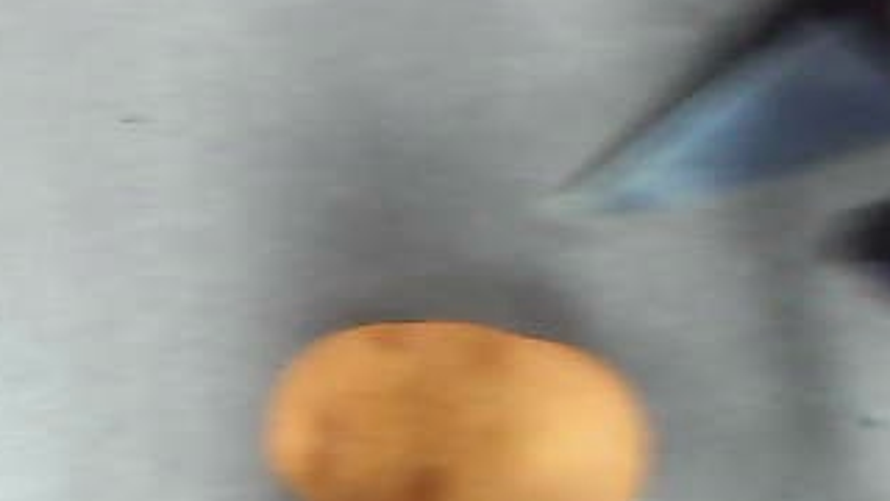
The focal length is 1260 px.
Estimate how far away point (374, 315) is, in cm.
37.3
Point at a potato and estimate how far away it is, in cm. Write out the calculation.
Position in the image: (460, 443)
Edges: (270, 401), (639, 484)
Span in pixels = sqrt((639 - 270)^2 + (484 - 401)^2) = 378 px
Actual span ≈ 9.7 cm
Depth = focal length * actual span / span in pixels = 1260 * 9.7 / 378 = 32.3 cm
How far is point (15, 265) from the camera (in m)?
0.398
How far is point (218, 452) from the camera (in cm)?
37.1
